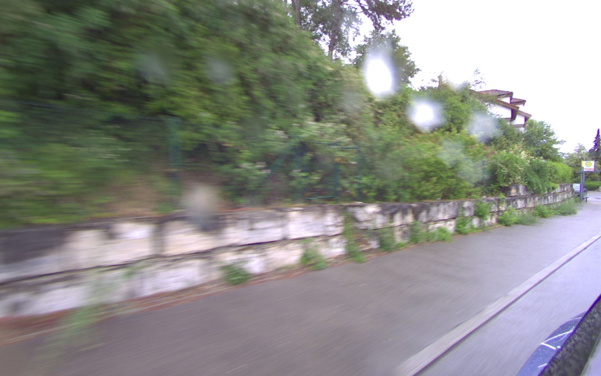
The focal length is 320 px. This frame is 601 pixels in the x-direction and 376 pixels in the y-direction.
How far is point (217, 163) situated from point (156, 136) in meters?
1.45

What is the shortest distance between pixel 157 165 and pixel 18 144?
1.81m

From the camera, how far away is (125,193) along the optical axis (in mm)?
4346

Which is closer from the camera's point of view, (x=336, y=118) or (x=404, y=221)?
(x=404, y=221)

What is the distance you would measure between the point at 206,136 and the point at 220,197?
3.44 ft

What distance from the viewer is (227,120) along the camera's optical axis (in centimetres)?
580

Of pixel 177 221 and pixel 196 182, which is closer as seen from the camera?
pixel 177 221

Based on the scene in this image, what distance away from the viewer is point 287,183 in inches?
251

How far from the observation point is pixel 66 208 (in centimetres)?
363

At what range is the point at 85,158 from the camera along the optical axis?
3627mm

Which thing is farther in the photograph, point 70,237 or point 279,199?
point 279,199

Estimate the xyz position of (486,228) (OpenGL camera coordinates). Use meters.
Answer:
(5.78, -1.20, -10.18)

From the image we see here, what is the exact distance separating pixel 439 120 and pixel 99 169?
16.8 metres

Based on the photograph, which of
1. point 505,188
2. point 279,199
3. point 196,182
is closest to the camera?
point 196,182

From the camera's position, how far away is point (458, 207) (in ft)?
30.5

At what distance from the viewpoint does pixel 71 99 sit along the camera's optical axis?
4555mm

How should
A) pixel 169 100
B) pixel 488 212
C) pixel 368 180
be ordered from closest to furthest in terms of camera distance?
pixel 169 100, pixel 368 180, pixel 488 212

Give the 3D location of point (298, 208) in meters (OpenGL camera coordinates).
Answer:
(-0.04, -0.32, -5.33)

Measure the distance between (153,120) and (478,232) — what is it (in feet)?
28.9

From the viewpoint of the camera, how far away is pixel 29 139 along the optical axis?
444 centimetres

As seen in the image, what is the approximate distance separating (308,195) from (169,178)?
3063 mm

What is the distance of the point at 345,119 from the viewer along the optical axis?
32.4ft

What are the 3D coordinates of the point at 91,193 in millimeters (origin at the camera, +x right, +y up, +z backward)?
(-2718, -73, -4123)
